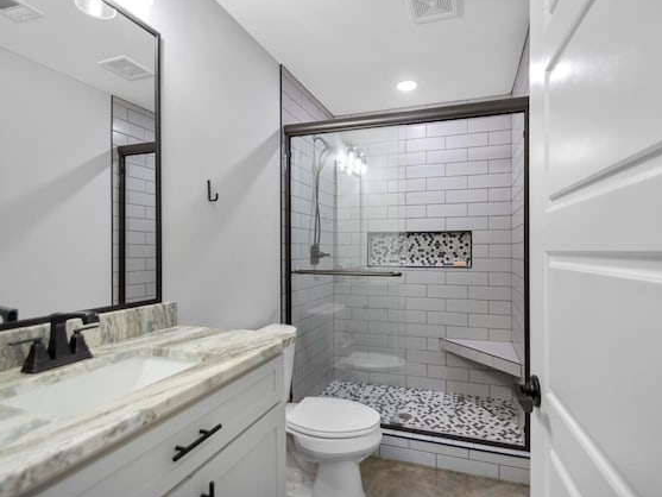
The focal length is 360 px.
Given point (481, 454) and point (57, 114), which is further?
point (481, 454)

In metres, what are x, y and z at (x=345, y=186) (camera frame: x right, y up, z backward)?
(0.10, 0.43, -2.54)

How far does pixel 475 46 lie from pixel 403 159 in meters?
0.81

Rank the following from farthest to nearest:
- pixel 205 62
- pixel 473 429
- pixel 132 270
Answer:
pixel 473 429 → pixel 205 62 → pixel 132 270

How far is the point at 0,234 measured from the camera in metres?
1.00

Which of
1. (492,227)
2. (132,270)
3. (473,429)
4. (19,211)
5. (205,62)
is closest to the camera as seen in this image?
(19,211)

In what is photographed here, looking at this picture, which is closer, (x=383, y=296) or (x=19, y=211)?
(x=19, y=211)

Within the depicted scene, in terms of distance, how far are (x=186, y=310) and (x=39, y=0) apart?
46.1 inches

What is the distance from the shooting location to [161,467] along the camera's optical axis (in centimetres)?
79

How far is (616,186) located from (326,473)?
176 cm

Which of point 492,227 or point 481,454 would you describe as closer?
point 481,454

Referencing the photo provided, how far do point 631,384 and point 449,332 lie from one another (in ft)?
8.96

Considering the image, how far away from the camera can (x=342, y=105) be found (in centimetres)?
324

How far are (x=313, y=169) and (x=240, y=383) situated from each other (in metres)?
1.80

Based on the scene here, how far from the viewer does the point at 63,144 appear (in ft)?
3.78

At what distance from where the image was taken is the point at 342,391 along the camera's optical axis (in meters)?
2.56

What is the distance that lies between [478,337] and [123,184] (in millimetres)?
2750

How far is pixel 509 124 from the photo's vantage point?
2919mm

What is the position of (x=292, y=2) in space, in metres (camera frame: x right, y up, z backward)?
(-0.19, 1.26, -1.88)

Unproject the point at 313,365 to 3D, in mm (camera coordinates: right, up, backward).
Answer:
(-122, -831, -2580)

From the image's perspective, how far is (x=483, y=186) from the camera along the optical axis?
2992 mm

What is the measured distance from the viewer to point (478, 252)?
3.01 m

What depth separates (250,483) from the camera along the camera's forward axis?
110 centimetres
